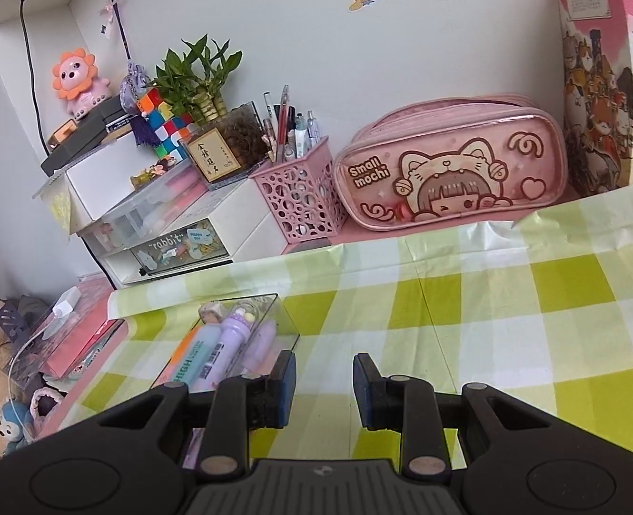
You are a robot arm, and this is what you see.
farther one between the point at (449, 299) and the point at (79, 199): point at (79, 199)
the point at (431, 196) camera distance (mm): 309
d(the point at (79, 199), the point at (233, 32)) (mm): 258
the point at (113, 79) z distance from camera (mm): 400
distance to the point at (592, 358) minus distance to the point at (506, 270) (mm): -91
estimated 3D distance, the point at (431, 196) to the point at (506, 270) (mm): 102
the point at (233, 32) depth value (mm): 351
